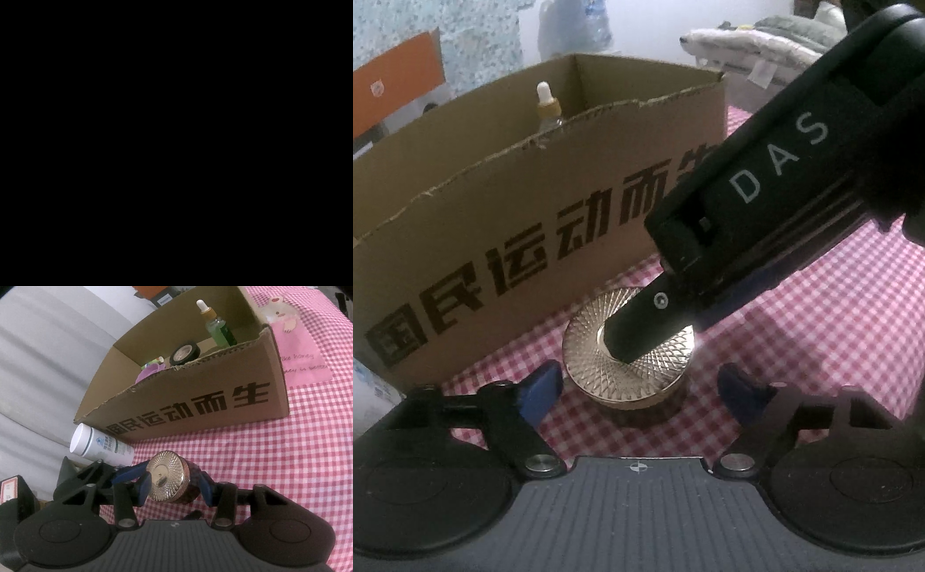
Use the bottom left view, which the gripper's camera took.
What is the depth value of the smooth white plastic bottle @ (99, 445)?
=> Roughly 0.227 m.
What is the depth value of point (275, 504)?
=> Roughly 0.067 m.
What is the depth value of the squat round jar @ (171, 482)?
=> Roughly 0.131 m.
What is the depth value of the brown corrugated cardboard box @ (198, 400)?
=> Roughly 0.142 m.
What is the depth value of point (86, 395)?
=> Roughly 0.269 m.
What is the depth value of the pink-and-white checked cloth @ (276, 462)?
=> Roughly 0.135 m.
